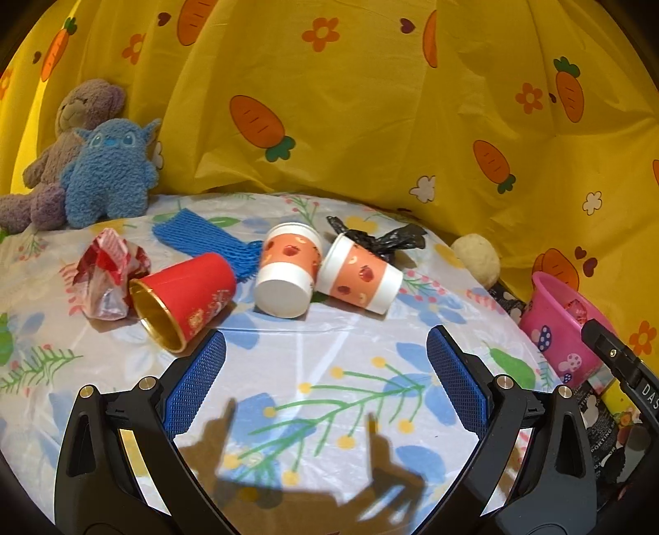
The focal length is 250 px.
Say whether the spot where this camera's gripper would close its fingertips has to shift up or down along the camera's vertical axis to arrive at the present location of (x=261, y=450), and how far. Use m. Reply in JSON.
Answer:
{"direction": "down", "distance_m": 0.090}

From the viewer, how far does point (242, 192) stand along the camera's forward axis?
461 mm

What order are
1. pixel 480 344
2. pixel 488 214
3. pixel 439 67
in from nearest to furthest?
pixel 480 344 < pixel 439 67 < pixel 488 214

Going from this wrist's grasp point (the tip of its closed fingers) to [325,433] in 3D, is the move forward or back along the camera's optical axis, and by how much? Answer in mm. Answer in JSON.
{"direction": "forward", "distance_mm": 19}

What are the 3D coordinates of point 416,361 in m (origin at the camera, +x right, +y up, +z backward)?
(0.091, -0.099, -0.226)

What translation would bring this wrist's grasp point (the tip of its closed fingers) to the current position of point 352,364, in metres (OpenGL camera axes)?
(0.024, -0.056, -0.080)

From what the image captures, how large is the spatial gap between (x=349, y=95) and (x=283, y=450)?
48.8cm

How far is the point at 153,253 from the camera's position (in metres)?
0.276

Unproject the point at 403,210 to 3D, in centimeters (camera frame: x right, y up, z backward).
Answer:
(17.9, 12.0, -55.6)

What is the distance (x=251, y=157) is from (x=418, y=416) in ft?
1.682

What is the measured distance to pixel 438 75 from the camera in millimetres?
326

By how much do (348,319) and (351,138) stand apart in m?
0.326

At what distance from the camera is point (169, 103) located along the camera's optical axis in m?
0.307

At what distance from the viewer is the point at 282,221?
430 millimetres

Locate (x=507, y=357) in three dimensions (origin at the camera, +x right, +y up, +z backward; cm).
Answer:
(23.5, -12.3, -24.5)

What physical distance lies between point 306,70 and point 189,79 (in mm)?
216

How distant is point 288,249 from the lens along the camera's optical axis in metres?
0.240

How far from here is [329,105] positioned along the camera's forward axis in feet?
1.290

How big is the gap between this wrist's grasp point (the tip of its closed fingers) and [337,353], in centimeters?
10.2

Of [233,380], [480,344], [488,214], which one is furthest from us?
[488,214]

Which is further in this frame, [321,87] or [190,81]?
[321,87]

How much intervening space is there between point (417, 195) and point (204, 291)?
429mm

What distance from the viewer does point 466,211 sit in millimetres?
559

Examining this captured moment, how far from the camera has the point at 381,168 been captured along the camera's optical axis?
0.443 m

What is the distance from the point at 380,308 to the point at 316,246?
95mm

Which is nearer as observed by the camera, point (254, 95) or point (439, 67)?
point (439, 67)

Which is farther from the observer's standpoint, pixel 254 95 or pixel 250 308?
pixel 254 95
